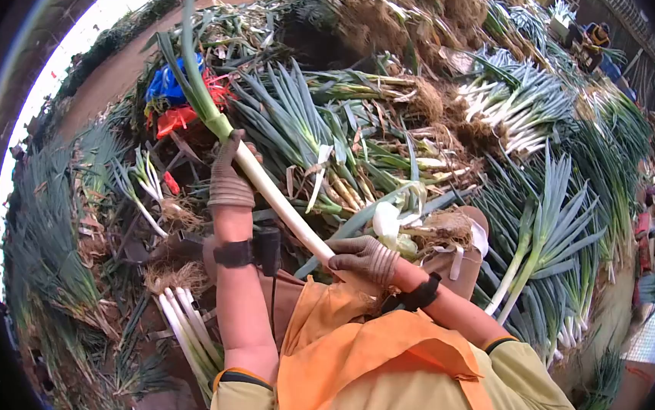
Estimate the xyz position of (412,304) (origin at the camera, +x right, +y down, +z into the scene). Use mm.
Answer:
(136, 161, 339)

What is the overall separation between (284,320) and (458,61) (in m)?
1.721

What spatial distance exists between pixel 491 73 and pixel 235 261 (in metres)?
1.608

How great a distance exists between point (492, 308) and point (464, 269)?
205 mm

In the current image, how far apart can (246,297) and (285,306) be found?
7.27 inches

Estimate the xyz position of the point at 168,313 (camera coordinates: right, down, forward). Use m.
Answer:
(-0.572, 0.379, 0.633)

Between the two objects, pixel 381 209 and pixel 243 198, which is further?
pixel 381 209

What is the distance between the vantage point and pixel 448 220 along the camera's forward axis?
1.683ft

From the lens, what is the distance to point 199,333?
65.2 cm

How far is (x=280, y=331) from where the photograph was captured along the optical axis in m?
0.414

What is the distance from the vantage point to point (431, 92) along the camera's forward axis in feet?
3.003

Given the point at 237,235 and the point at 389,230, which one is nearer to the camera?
the point at 237,235

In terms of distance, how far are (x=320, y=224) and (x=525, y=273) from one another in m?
0.685

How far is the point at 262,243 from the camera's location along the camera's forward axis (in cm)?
33.0

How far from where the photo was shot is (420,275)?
33.7 cm

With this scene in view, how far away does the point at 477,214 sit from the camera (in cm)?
50.0

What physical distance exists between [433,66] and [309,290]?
4.561 feet

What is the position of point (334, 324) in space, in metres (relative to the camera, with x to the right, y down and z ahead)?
(0.010, 0.216, 0.387)

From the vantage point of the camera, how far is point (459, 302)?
0.309 metres

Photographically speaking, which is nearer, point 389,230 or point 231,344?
point 231,344

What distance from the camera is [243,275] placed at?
0.302 metres
